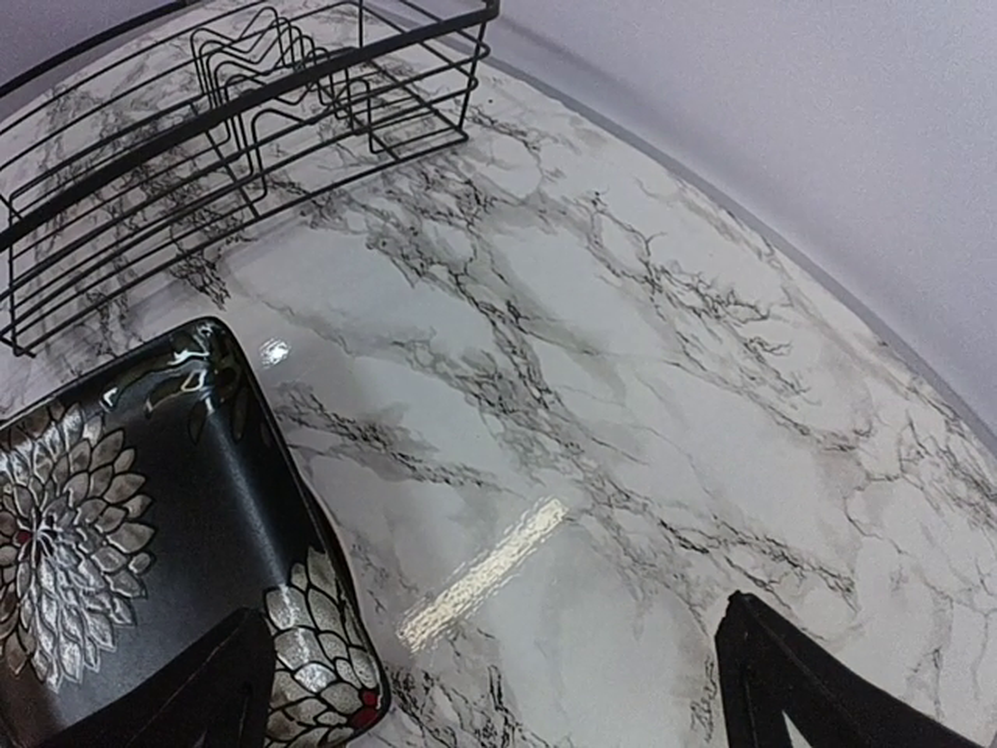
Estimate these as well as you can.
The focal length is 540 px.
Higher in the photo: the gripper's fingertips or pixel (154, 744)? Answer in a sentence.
In the photo, the gripper's fingertips appear higher than pixel (154, 744).
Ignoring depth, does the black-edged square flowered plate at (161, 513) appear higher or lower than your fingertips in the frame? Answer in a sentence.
The black-edged square flowered plate at (161, 513) is higher in the frame.
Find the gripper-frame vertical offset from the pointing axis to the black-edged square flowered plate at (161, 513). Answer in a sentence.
You'd move 5.8 cm down.
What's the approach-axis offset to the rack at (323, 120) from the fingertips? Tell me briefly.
39.2 cm in the pointing direction.
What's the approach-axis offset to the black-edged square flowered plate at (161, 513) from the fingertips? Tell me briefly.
9.1 cm in the pointing direction.
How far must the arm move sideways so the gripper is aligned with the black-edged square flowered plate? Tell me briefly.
About 14.5 cm to the left, I think.
